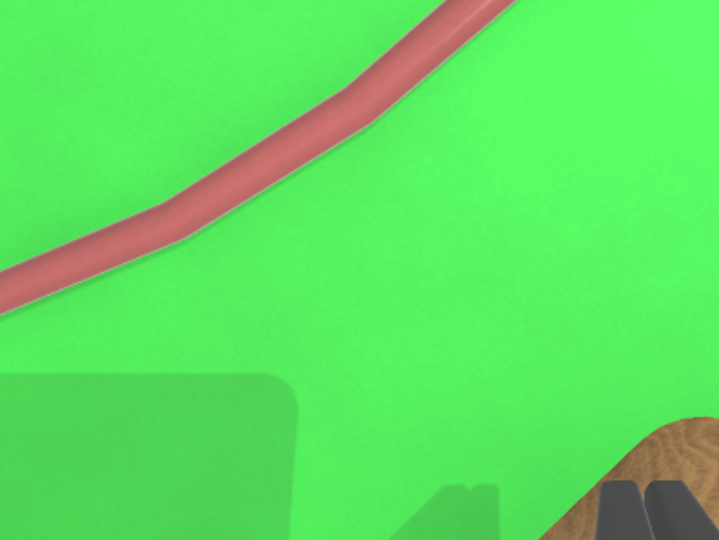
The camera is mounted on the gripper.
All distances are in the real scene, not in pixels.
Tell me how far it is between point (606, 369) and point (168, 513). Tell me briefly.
Around 7.5 cm.
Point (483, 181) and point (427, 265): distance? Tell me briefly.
About 1.5 cm.
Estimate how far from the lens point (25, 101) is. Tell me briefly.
Maybe 13.6 cm.
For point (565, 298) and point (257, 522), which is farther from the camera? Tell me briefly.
Looks like point (257, 522).
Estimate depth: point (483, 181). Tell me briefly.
13.4 cm.
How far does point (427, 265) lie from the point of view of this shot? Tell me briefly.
Roughly 14.0 cm from the viewpoint.
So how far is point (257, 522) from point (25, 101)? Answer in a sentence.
They're about 7.5 cm apart.
